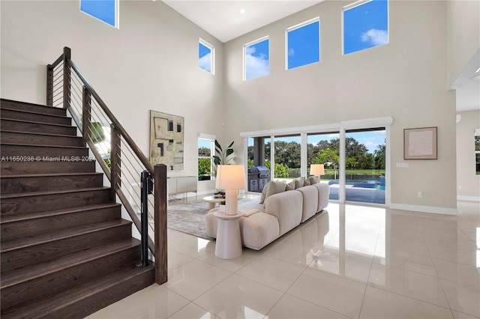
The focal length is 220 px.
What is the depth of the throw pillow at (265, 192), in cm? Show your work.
Opposite edges: (267, 182), (261, 204)
Actual size ≈ 38.3 cm
Size in the image = √((267 - 261)² + (204 - 182)²) = 23 px
Depth = focal length · actual size / size in the image = 220 · 38.3 / 23 = 366.3 cm
